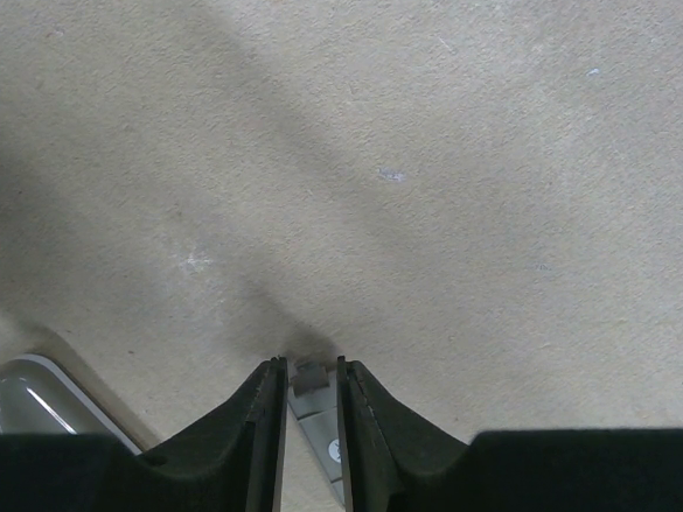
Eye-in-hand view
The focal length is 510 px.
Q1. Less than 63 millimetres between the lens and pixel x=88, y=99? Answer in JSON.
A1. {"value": false}

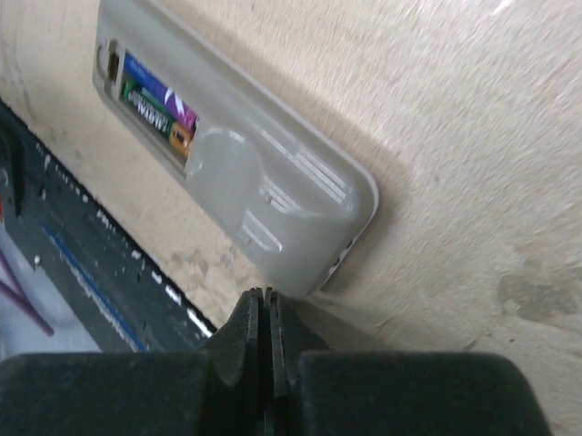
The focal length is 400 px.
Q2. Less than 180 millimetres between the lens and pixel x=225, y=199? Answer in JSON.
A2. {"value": true}

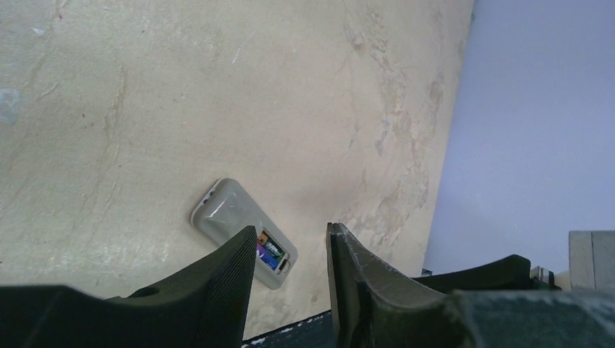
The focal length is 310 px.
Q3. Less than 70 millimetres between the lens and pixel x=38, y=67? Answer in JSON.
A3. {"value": false}

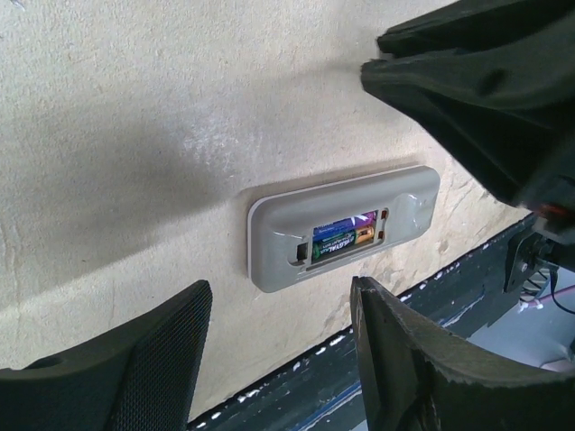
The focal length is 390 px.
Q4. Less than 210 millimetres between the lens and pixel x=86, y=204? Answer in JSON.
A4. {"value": true}

